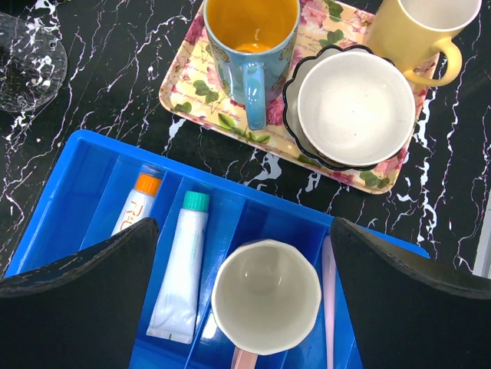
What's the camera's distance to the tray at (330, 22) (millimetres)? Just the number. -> 382
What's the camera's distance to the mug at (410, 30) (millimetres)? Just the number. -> 281
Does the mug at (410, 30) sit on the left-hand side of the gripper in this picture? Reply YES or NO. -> NO
